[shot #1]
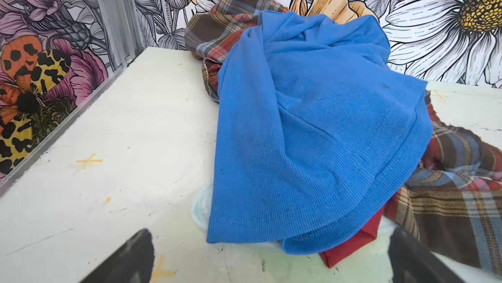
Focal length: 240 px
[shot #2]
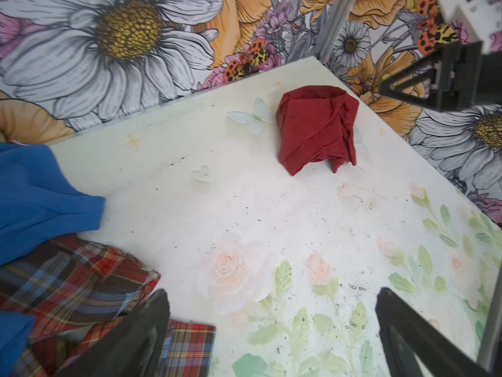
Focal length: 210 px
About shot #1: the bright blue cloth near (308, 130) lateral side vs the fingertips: right
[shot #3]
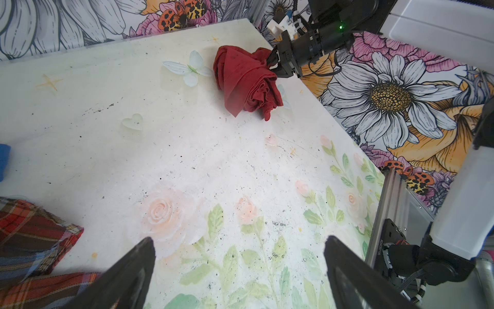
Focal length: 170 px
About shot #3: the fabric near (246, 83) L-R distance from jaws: right by 1.6 cm
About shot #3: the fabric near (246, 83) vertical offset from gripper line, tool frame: up by 3.9 cm
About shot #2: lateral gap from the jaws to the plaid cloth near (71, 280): left by 24.0 cm
